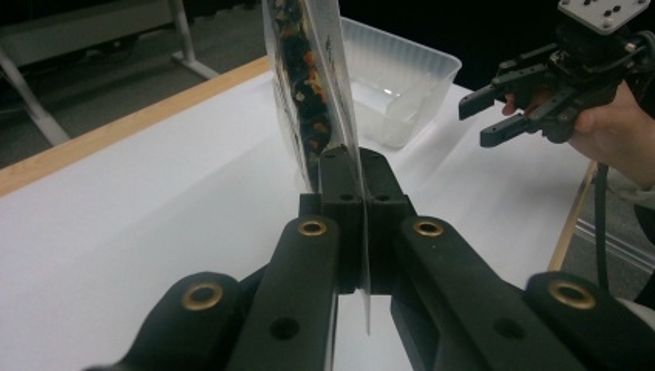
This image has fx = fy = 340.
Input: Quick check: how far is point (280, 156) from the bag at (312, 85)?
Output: Estimated: 11.4 in.
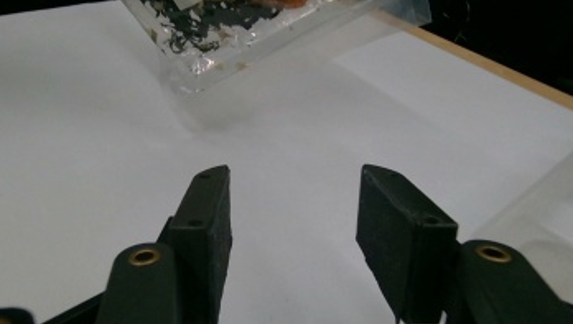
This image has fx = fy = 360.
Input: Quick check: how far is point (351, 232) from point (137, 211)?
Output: Estimated: 5.4 in.
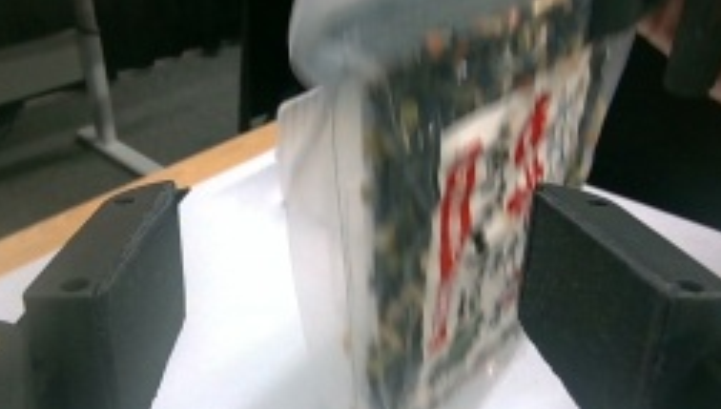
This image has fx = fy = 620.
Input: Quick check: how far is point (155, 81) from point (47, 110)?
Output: Estimated: 18.2 in.
